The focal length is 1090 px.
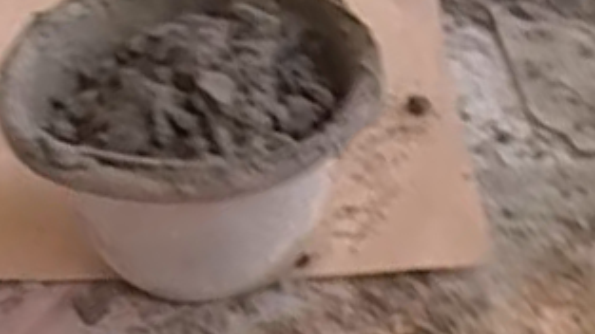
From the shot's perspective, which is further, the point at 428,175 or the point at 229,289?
the point at 428,175

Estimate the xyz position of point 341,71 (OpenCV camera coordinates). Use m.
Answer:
(0.031, -0.068, 0.775)

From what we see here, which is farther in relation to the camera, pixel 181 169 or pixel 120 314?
pixel 120 314

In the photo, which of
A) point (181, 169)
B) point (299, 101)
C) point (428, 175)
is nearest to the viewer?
point (181, 169)

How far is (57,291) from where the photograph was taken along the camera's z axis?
0.803m

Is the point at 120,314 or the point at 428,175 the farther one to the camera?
the point at 428,175

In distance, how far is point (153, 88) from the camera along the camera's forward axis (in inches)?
28.35

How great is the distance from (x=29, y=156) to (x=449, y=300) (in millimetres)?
315

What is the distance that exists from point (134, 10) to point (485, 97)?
1.083 ft

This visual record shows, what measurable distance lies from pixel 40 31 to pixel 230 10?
0.134 m

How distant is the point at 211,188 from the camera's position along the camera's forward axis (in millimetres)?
667

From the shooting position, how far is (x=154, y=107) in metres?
0.713

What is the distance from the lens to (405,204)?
872mm

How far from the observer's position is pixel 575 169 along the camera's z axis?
2.965 ft

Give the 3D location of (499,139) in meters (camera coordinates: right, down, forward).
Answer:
(0.174, -0.024, 0.934)

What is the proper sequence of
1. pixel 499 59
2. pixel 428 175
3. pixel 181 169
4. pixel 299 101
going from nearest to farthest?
1. pixel 181 169
2. pixel 299 101
3. pixel 428 175
4. pixel 499 59

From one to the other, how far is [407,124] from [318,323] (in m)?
0.231

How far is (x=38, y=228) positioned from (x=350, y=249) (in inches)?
9.12

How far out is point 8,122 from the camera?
716 mm

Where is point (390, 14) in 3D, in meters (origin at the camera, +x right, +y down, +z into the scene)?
(0.091, -0.150, 1.059)

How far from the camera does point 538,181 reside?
0.894 m

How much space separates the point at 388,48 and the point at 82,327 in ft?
1.311

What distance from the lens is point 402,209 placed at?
2.850 ft
